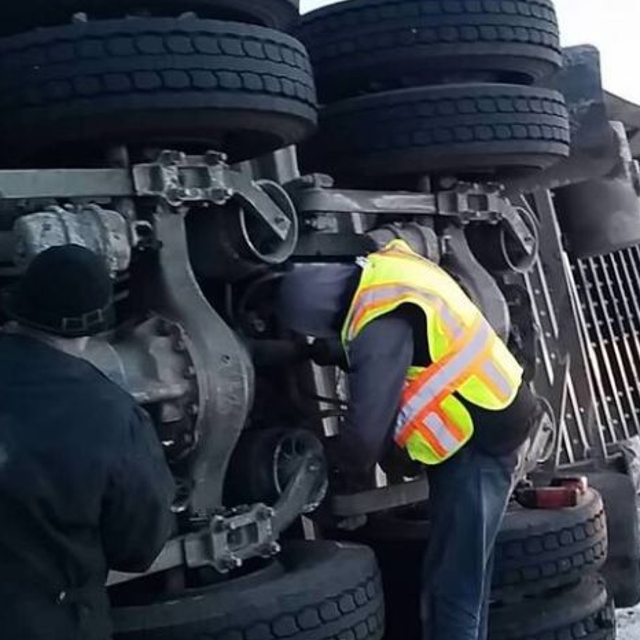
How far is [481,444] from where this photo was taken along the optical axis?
302 centimetres

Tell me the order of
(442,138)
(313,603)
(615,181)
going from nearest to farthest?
(313,603) → (442,138) → (615,181)

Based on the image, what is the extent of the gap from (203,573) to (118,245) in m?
0.87

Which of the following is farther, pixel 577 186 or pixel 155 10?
pixel 577 186

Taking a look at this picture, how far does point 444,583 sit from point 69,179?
1447 millimetres

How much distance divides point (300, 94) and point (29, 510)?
1325 mm

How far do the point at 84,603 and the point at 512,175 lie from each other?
2159 millimetres

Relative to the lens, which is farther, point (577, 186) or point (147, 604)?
point (577, 186)

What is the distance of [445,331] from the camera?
9.66 ft

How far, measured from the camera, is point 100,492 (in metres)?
2.12

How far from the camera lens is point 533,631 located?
340cm

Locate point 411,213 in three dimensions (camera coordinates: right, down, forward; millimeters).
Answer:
(288, -335, 3563)

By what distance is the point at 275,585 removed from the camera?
275 centimetres

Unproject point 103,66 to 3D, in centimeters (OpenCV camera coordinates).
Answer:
(-50, -58, 260)

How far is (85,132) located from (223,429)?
0.78 meters

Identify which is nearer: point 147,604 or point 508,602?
point 147,604

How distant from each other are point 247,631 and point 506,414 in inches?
35.5

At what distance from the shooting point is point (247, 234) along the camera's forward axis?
301 cm

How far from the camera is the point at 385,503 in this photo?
343 centimetres

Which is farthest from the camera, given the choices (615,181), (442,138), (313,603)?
(615,181)

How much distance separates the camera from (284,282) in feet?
10.2

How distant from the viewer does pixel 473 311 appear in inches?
119

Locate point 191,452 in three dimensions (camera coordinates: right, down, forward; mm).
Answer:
(-315, 325, 2792)
